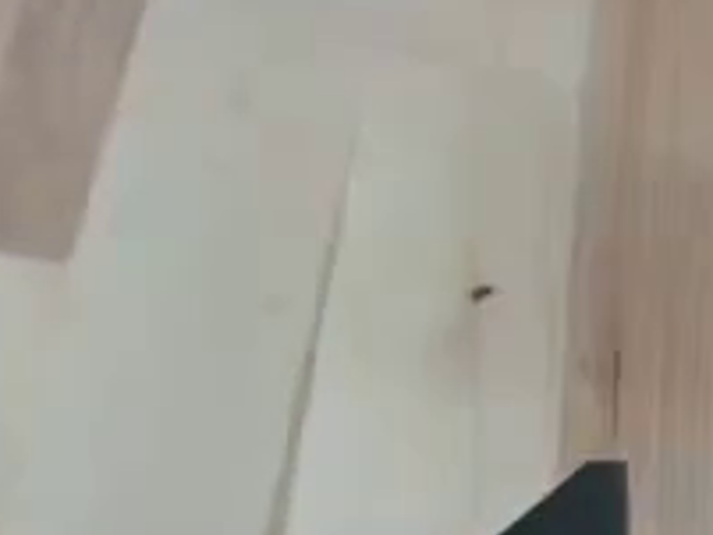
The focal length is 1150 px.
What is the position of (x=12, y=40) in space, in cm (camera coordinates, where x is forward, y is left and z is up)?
(23.6, 6.0, 4.1)

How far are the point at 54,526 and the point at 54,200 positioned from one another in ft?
0.19

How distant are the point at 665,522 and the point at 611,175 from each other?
71 millimetres

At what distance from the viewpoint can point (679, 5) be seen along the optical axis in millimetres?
245

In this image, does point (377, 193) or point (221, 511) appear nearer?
point (221, 511)

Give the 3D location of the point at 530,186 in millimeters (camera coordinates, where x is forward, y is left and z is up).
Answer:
(223, -34, 16)

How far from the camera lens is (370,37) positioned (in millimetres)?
238

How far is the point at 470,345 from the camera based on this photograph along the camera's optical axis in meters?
0.21

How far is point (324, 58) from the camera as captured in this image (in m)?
0.24

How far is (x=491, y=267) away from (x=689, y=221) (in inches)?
1.63

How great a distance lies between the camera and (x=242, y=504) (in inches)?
7.66

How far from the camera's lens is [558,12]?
24.3 cm

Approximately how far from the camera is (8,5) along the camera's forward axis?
0.786 feet

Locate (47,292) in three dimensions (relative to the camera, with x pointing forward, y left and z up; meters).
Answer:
(0.212, 0.049, -0.004)

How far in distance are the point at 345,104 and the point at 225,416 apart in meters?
0.07

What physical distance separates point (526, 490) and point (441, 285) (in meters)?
0.04

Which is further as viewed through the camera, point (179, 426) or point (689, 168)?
point (689, 168)

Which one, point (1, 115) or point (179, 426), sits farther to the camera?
point (1, 115)

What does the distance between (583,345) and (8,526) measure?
0.10 m

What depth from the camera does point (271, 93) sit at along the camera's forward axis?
0.23 m

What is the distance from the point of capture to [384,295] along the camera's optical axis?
0.21 meters
